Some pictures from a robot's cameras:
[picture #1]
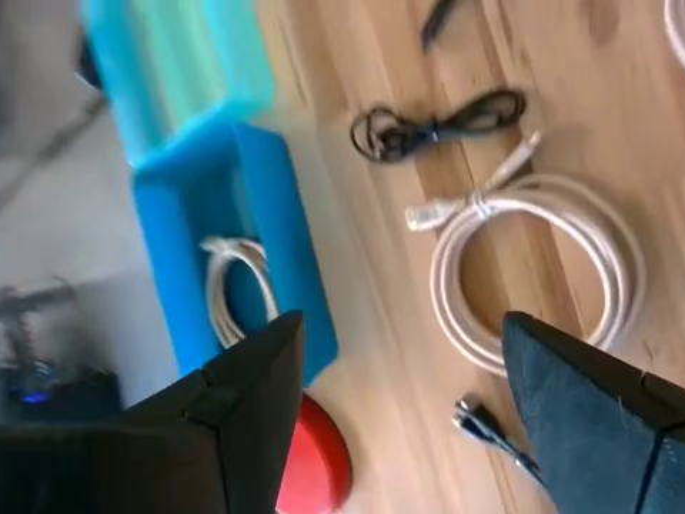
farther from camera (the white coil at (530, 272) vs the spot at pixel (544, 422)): The white coil at (530, 272).
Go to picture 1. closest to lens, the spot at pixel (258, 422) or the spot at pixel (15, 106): The spot at pixel (258, 422).
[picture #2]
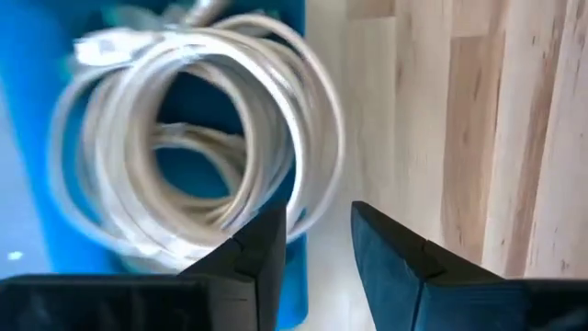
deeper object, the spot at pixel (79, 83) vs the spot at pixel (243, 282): The spot at pixel (79, 83).
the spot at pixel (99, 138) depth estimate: 165 mm.
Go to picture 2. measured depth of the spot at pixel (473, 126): 244 mm.
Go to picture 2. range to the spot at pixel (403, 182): 259 mm.
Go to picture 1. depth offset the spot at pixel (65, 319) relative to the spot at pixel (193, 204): 2396 mm.
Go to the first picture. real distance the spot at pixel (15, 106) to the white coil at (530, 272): 3480 mm.
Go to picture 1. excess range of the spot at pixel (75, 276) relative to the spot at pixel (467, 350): 2400 mm.
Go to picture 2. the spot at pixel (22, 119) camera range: 183 mm.
